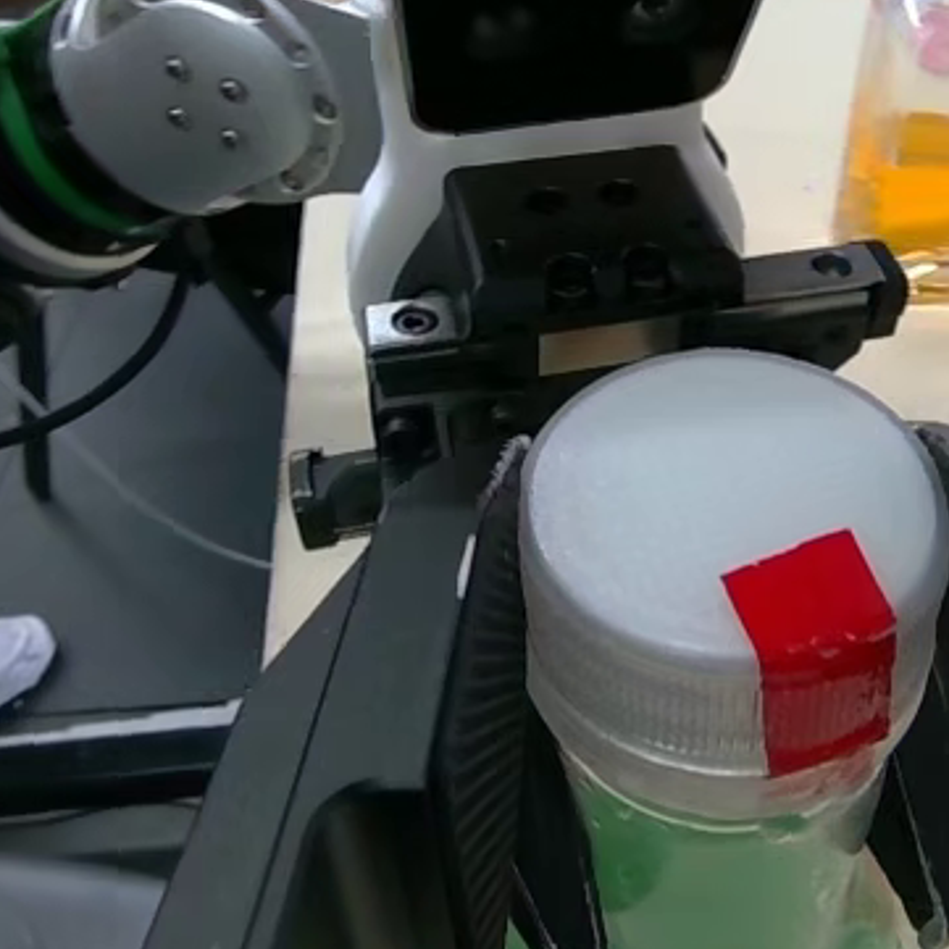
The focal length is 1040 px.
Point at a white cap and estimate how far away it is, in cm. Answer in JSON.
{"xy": [695, 469], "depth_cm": 8.8}
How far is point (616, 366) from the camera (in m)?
0.13
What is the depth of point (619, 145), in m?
0.14
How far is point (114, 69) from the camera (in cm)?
21.2
